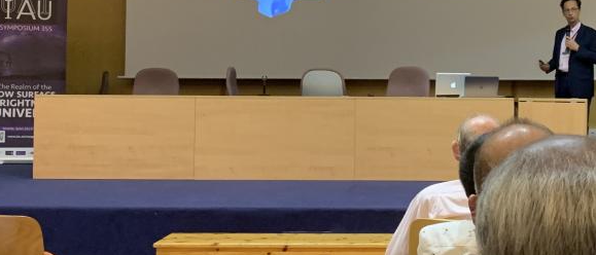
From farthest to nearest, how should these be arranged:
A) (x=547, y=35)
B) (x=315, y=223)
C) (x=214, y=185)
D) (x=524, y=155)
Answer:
(x=547, y=35) → (x=214, y=185) → (x=315, y=223) → (x=524, y=155)

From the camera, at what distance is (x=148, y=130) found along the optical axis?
6.81 meters

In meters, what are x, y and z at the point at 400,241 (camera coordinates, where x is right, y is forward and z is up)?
(0.33, 3.08, -0.37)

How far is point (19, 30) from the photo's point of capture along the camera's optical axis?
30.4 ft

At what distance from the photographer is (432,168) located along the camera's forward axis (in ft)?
21.6

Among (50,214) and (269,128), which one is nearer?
(50,214)

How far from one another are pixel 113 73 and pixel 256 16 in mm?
1701

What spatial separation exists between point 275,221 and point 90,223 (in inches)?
37.0

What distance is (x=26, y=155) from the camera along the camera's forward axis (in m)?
9.30

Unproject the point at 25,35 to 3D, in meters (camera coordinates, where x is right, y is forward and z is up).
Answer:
(-2.47, 9.29, 0.83)

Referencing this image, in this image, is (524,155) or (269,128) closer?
(524,155)

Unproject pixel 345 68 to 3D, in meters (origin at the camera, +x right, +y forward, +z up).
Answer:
(0.47, 9.49, 0.58)

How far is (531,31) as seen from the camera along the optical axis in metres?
9.22

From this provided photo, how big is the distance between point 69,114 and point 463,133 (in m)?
4.34

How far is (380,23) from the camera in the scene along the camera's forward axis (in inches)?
372

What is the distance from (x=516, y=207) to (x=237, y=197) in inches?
189

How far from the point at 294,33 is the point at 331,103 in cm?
292

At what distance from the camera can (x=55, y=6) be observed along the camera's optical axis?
9.33m

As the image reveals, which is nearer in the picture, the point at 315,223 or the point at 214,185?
the point at 315,223

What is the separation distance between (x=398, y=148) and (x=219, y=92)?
3595mm

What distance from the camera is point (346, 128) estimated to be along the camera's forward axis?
6703mm

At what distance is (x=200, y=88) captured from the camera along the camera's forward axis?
32.5ft

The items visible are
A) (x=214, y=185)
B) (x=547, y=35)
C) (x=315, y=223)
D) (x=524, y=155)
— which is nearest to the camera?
(x=524, y=155)
